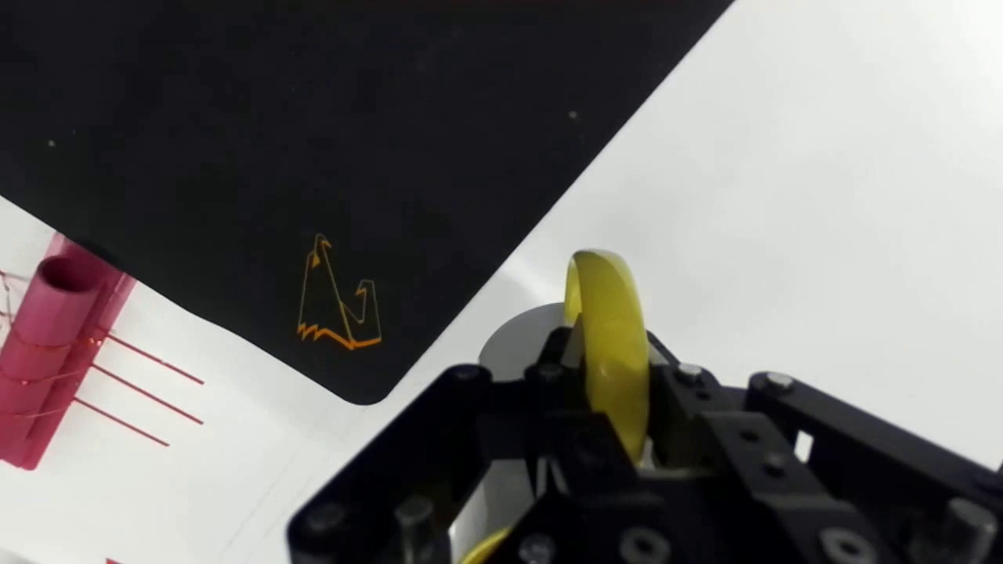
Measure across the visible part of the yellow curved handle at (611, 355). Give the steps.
True span: about 1.6 cm
Edges: (585, 361), (647, 348)
Span in pixels = sqrt((647 - 585)^2 + (361 - 348)^2) = 63 px
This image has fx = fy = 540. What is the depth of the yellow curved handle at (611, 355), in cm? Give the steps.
Depth = focal length * true span / span in pixels = 540 * 1.6 / 63 = 13.7 cm
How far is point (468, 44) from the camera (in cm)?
21.9
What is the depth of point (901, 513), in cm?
9.7
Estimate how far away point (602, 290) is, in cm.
15.0
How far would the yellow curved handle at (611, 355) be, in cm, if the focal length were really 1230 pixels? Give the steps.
Depth = focal length * true span / span in pixels = 1230 * 1.6 / 63 = 31.2 cm
